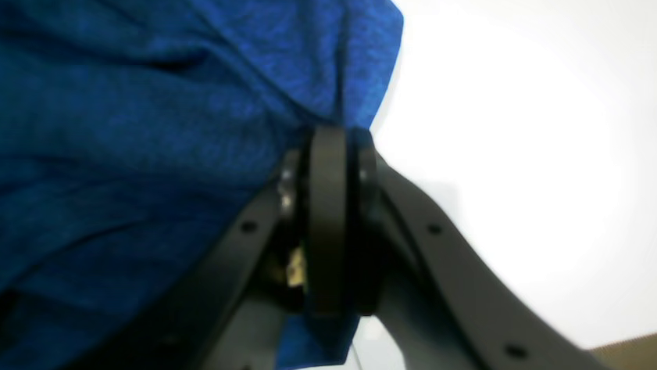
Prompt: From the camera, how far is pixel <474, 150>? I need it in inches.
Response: 6 inches

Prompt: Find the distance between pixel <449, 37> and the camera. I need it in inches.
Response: 6 inches

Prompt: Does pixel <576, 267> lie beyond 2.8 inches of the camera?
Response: yes

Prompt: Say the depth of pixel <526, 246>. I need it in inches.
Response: 6 inches

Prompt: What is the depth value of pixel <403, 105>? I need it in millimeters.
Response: 163 millimeters

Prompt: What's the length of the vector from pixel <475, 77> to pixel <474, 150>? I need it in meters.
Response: 0.03 meters

